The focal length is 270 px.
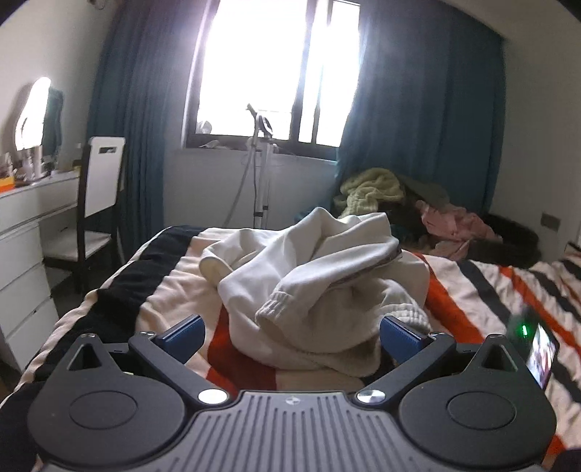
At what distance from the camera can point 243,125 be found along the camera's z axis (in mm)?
1760

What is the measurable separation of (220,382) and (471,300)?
0.60 meters

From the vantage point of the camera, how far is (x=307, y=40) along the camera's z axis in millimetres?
1529

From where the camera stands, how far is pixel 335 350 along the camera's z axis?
1.061ft

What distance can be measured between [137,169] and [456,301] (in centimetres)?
188.5

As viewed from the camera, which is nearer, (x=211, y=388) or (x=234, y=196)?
(x=211, y=388)

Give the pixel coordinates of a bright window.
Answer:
(276, 69)

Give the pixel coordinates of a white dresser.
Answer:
(22,254)

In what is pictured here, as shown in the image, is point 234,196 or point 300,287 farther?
point 234,196

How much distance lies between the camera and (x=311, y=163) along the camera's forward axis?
1.72m

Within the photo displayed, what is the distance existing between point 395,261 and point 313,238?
0.16 metres

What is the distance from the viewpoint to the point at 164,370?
2.81 inches

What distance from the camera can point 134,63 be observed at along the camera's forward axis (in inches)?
51.60

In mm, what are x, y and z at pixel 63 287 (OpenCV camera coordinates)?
(-1625, 241, 1366)

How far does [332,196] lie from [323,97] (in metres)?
0.75

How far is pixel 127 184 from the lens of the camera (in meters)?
1.57

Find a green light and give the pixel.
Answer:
[524,330]

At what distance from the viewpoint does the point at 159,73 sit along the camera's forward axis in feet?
4.52

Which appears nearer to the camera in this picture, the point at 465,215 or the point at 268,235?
the point at 268,235

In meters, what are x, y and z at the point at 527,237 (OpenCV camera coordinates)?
(1.640, -0.107, 1.377)
